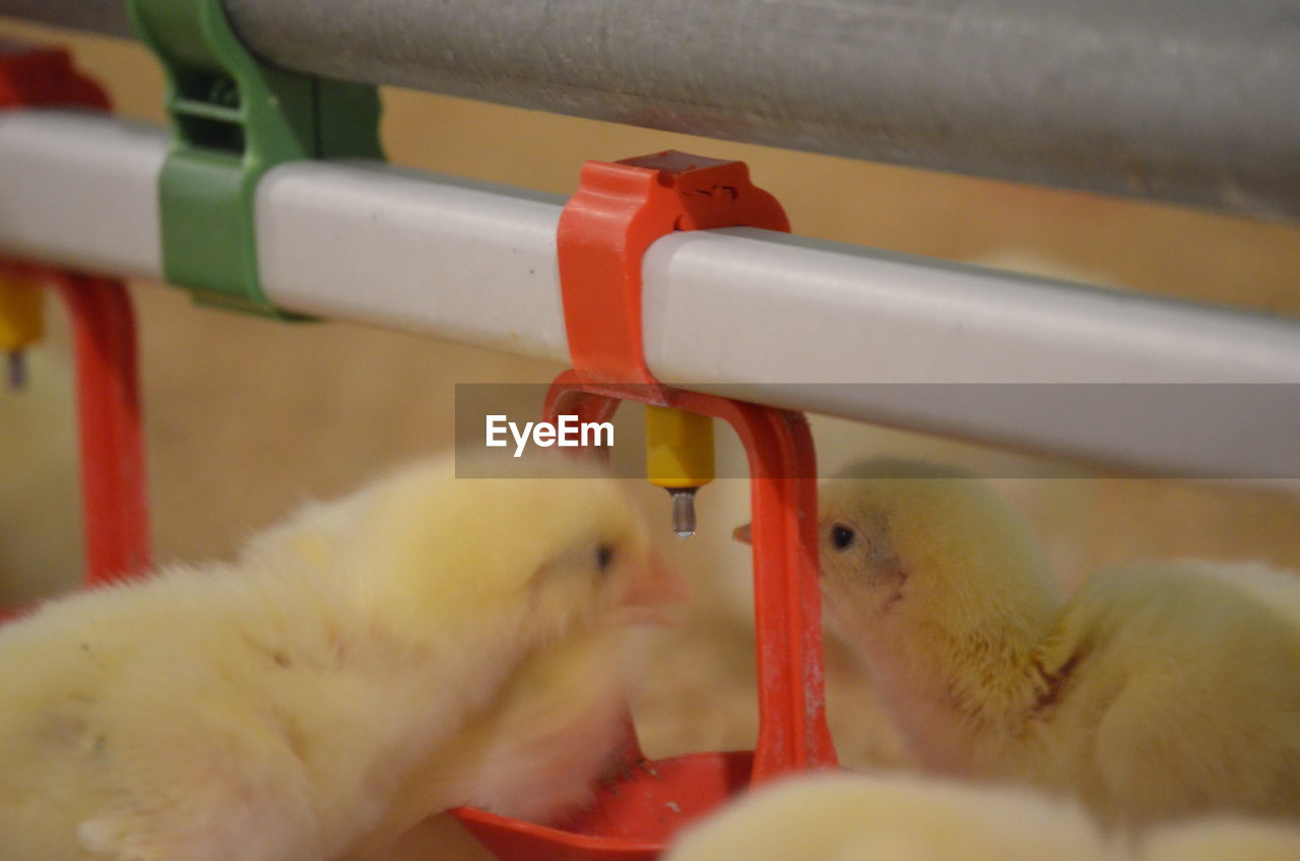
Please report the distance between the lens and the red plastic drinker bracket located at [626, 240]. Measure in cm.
41.4 cm
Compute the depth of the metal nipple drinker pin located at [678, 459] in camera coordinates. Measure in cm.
43.7 cm
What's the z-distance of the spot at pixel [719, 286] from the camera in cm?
40.8 cm
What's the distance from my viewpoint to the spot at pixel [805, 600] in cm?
44.2 cm
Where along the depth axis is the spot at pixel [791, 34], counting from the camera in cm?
40.2 cm
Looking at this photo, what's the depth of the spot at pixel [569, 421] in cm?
45.7 cm
